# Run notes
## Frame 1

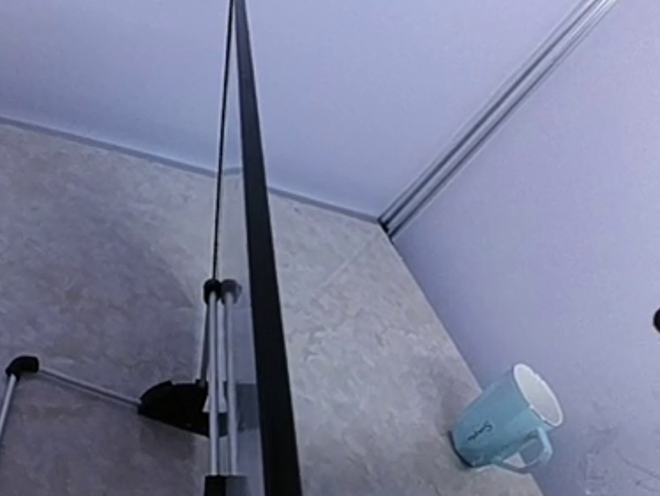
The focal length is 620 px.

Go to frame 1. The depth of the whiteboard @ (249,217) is 14.3cm.
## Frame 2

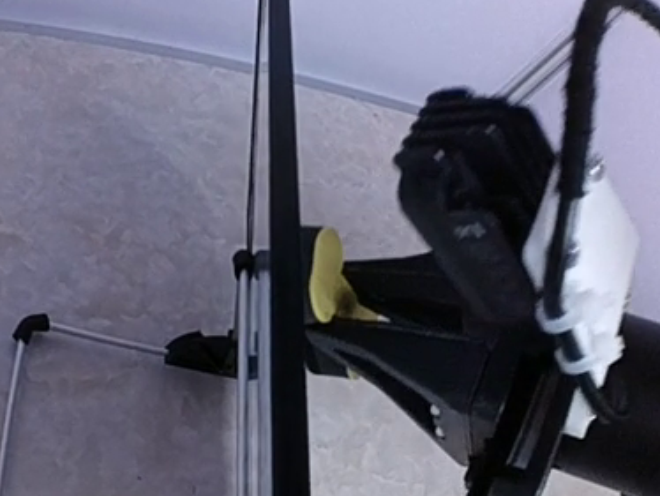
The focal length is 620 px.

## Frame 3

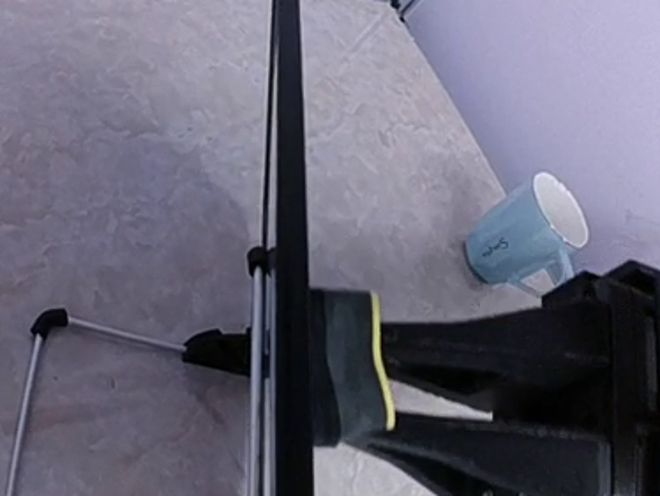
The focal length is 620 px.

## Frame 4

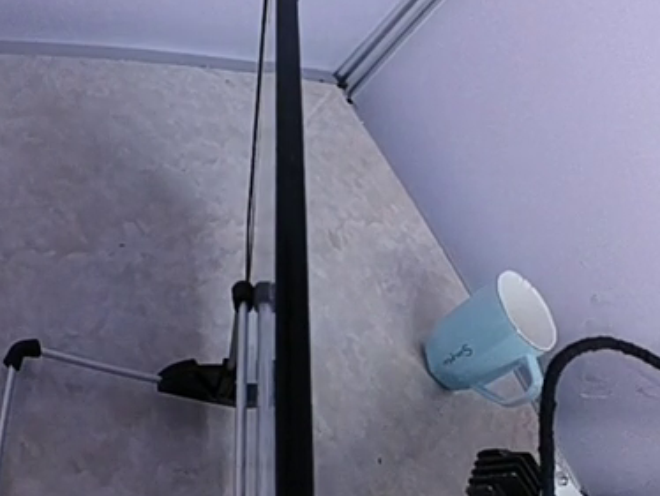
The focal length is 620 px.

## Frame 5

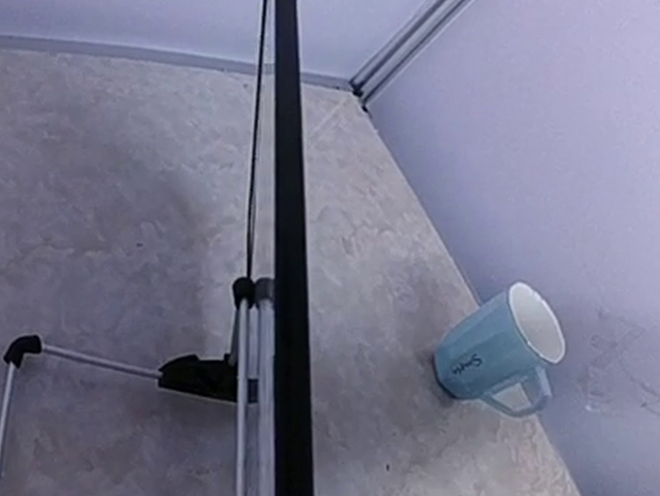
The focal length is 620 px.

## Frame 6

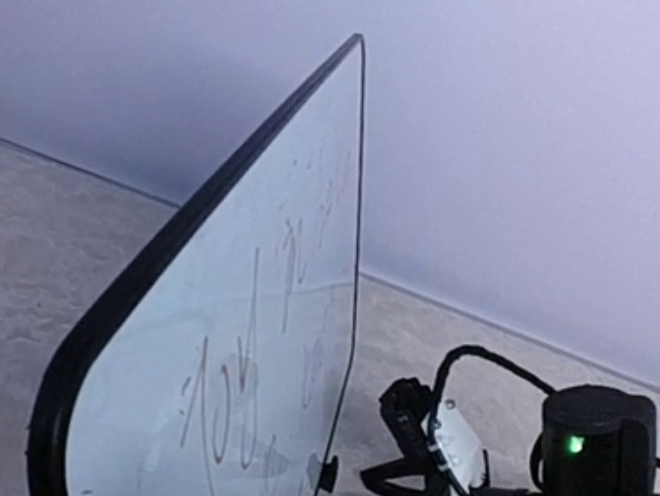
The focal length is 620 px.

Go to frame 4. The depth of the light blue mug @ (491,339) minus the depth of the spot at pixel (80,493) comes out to 21.4cm.
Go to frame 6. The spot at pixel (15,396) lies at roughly 39.6cm from the camera.
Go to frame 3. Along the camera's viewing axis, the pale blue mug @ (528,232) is 56.8cm out.
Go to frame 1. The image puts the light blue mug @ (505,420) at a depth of 63.2cm.
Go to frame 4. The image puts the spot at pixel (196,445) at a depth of 39.4cm.
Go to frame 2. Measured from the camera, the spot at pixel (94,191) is 44.4cm away.
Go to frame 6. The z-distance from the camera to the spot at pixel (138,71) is 62.5cm.
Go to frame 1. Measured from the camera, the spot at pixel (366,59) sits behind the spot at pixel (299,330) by 13.5cm.
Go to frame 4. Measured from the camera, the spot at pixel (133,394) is 38.5cm away.
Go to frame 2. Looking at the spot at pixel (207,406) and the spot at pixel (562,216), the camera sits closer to the spot at pixel (562,216).
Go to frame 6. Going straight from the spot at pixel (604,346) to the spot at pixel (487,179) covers 36.3cm.
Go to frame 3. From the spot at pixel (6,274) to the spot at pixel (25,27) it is 23.1cm.
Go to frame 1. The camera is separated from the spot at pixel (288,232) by 78.4cm.
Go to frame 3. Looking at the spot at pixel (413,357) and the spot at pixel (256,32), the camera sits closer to the spot at pixel (413,357).
